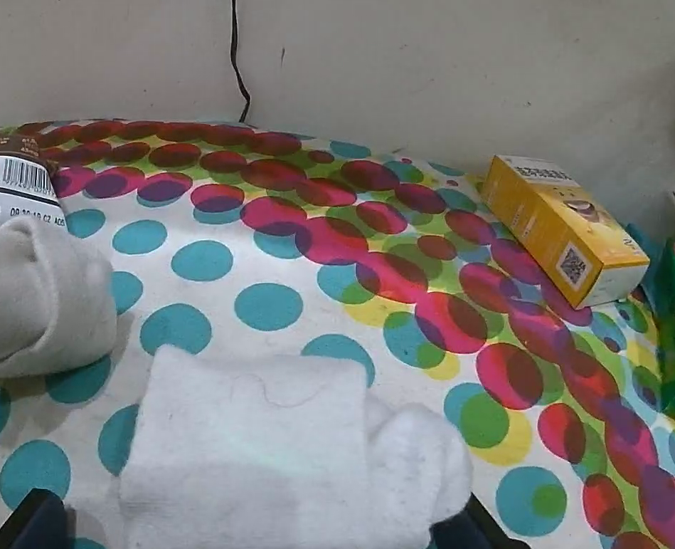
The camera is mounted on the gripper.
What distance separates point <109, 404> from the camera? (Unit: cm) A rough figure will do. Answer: about 10 centimeters
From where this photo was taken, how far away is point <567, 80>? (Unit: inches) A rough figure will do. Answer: about 9 inches
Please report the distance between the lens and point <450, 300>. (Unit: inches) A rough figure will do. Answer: about 6 inches
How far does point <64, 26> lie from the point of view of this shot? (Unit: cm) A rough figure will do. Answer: about 23 centimeters
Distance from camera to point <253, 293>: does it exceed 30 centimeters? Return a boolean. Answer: false
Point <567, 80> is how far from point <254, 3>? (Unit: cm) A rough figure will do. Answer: about 19 centimeters
